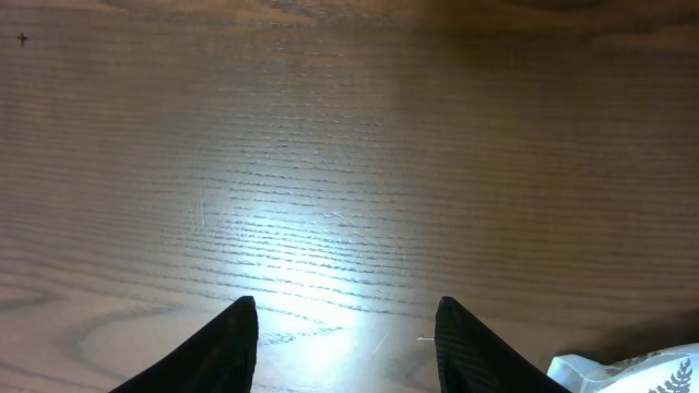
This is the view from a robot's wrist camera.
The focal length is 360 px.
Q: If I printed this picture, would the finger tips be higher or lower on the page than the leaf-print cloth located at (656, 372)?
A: The finger tips are higher in the picture.
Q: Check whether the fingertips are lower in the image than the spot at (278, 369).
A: No.
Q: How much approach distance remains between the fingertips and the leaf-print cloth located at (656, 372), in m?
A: The leaf-print cloth located at (656, 372): 0.072m.
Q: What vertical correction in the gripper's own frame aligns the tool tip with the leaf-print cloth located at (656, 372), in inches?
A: Shift 4.2in down.
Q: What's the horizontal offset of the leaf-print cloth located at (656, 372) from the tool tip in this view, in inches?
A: That's 7.0in to the right.
